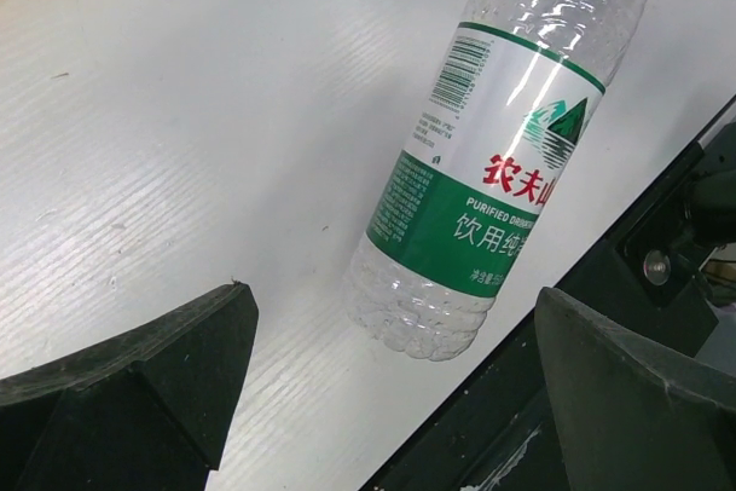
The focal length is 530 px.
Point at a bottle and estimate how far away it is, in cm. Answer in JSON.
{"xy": [546, 30], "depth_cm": 18.1}
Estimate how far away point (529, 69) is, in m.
0.181
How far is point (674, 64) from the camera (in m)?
0.476
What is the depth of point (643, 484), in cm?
8.0
